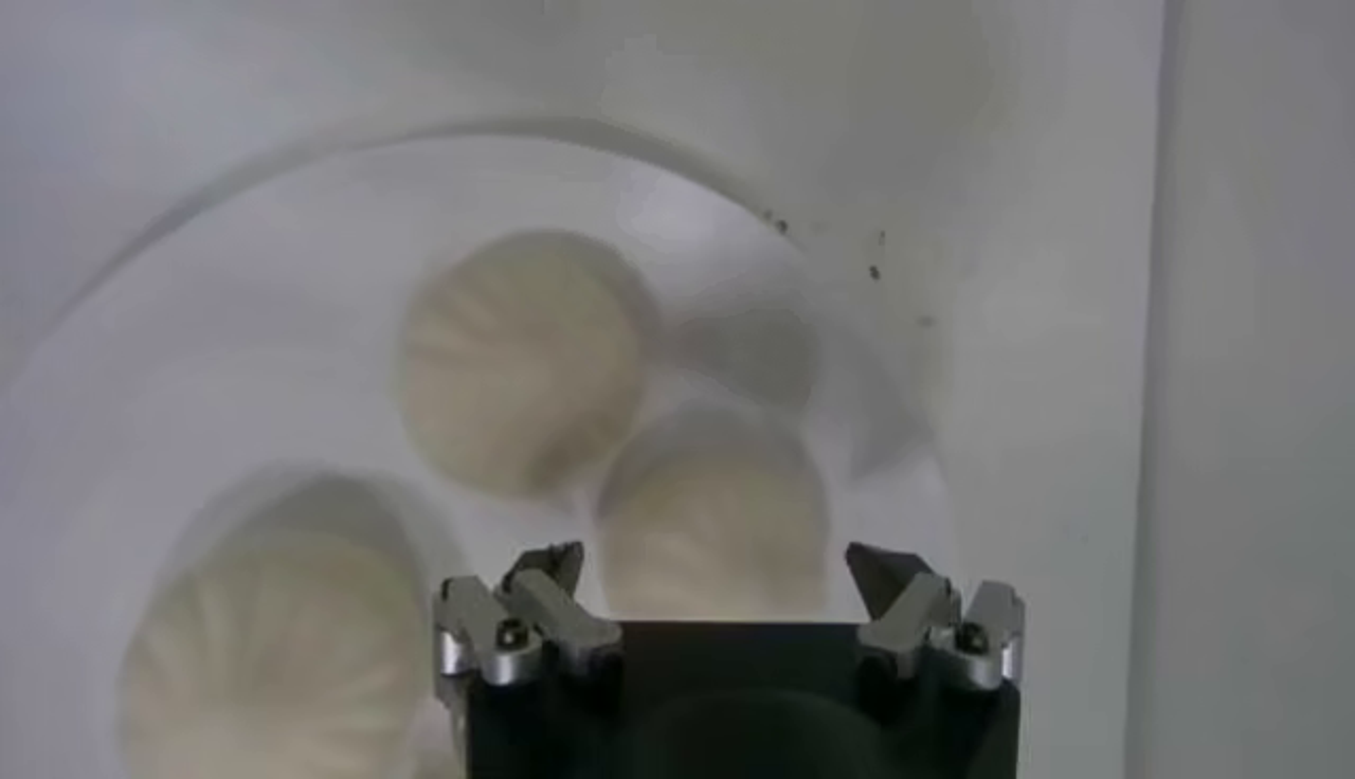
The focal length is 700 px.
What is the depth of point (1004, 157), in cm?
31.3
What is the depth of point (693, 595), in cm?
25.2
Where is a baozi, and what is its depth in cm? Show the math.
Position in the image: (710, 511)
Opposite edges: (600, 536), (826, 536)
Span in the image = 826 - 600 = 226 px
Actual span ~ 8.7 cm
Distance from the camera = focal length * actual span / span in the image = 700 * 8.7 / 226 = 26.9 cm
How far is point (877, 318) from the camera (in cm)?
28.8
